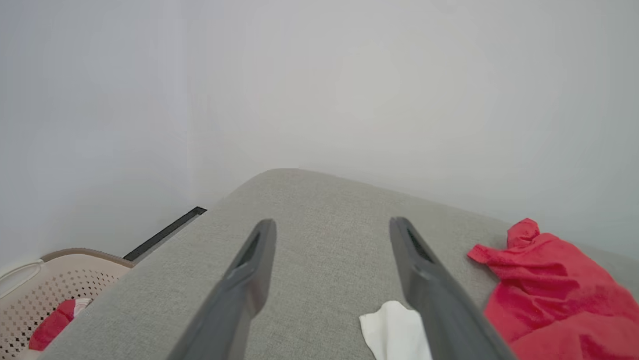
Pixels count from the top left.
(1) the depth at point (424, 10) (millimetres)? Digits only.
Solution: 502
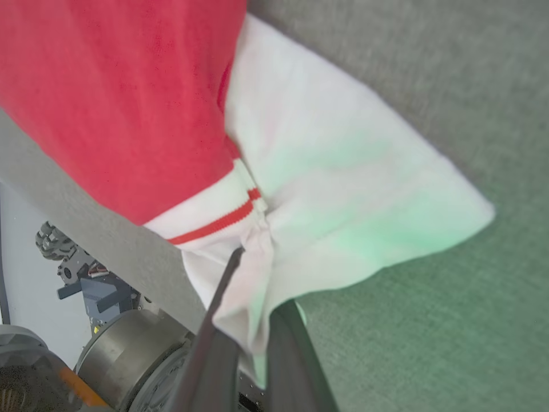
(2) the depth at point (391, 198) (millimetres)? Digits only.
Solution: 81
